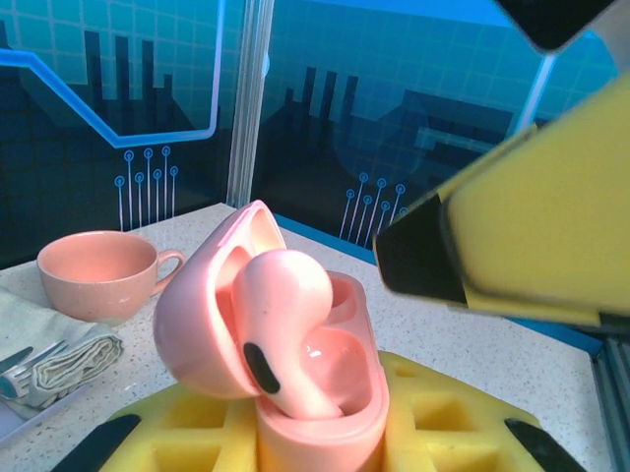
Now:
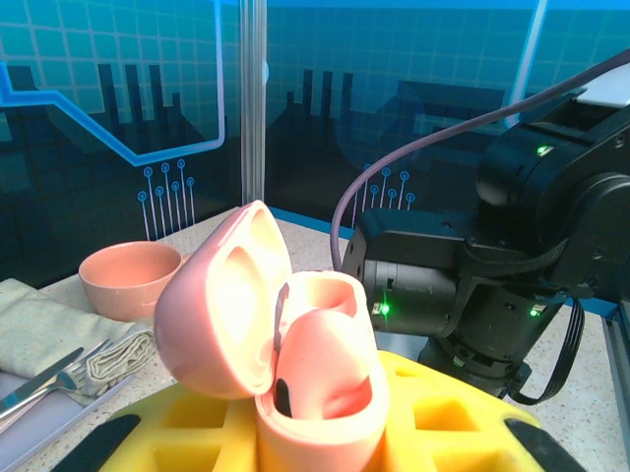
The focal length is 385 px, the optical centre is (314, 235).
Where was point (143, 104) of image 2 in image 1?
[131, 82]
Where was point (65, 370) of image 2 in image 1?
[6, 373]
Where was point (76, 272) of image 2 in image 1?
[34, 259]
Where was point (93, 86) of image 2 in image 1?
[76, 53]
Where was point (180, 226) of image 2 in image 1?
[158, 218]
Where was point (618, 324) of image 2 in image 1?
[604, 363]
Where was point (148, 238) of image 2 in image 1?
[121, 228]
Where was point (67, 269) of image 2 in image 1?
[24, 254]
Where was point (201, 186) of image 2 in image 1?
[185, 177]
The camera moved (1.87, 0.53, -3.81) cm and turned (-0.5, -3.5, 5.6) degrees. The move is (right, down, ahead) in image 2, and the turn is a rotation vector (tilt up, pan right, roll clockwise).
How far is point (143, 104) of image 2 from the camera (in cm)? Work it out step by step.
Match in image 1: (131, 82)
Lens distortion: small
Without the rotation = (131, 82) rotated by (0.5, 3.5, -5.6) degrees = (145, 99)
Parallax in y = 99 − 104 = -5 px, too small to triangulate
Depth by eye ≈ 61.8 cm
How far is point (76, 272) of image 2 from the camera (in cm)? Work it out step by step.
Match in image 1: (34, 259)
Lens distortion: small
Without the rotation = (34, 259) rotated by (0.5, 3.5, -5.6) degrees = (72, 280)
Parallax in y = 280 − 272 = 8 px, too small to triangulate
Depth by eye ≈ 59.2 cm
